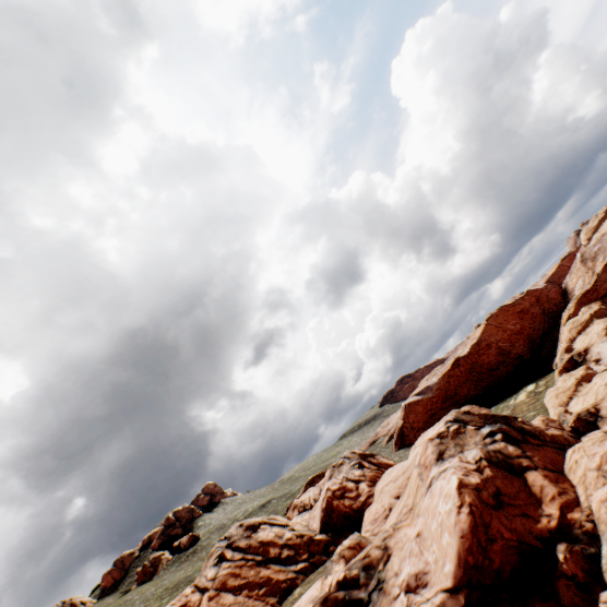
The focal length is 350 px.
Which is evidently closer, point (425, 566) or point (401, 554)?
point (425, 566)

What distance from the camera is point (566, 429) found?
24.3 metres

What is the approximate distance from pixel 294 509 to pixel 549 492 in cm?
4098

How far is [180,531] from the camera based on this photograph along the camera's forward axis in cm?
7705

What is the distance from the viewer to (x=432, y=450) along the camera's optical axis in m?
23.9

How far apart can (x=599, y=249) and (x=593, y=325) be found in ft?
66.4

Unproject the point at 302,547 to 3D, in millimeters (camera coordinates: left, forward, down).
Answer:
(-56, 34538, 23747)

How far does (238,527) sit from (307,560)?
10236 mm

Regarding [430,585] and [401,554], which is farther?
[401,554]

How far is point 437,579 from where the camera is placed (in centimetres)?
1724

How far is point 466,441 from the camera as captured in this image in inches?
889

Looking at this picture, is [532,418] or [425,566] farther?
[532,418]

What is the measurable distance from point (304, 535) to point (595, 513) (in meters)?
28.1

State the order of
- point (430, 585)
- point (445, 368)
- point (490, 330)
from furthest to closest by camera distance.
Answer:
point (445, 368), point (490, 330), point (430, 585)

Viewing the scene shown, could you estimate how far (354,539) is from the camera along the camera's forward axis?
28460 millimetres

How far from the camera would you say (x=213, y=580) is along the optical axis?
32.7 m

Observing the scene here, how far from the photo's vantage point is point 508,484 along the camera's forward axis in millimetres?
18118

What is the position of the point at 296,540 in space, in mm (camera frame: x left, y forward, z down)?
(596, 35401, 23683)

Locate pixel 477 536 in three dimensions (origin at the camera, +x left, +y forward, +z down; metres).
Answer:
(-7.73, 15.42, 10.29)

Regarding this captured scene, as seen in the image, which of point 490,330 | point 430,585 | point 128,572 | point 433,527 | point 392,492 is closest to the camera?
point 430,585

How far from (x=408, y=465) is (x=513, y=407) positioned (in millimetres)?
15258

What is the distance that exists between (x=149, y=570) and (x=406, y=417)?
57082mm

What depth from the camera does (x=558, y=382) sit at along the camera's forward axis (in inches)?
1278
